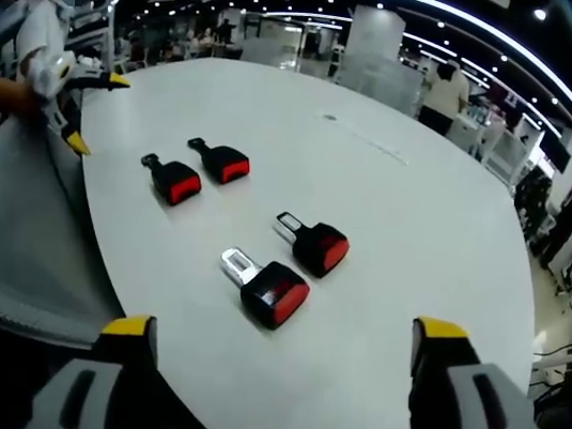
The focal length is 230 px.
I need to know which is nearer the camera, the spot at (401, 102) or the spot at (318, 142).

the spot at (318, 142)

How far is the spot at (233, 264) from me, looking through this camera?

222 mm

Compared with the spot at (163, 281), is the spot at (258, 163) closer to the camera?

no

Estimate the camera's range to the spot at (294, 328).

184 mm

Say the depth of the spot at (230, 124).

470 mm

